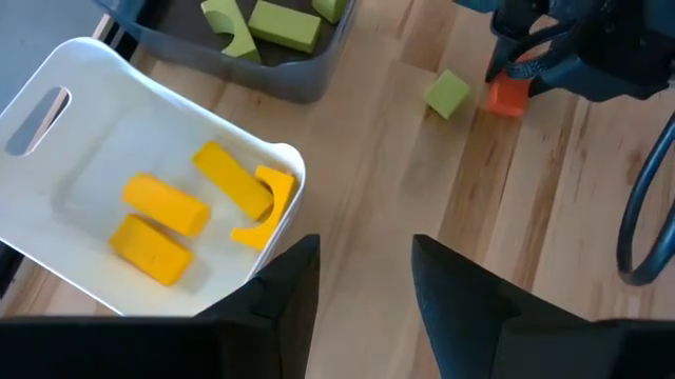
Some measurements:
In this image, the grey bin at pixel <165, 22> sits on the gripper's left.
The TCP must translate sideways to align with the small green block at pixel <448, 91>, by 3.3 in to the right.
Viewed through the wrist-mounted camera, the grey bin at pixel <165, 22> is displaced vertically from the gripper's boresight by 3.9 in up.
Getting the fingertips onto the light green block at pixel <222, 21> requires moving 4.6 in to the left, 3.8 in up and 9.4 in forward.
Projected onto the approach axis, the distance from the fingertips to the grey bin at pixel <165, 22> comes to 10.5 in.
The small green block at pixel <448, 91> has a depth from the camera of 11.8 in.
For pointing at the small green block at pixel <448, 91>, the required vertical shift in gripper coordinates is up.
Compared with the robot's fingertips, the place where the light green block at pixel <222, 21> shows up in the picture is higher.
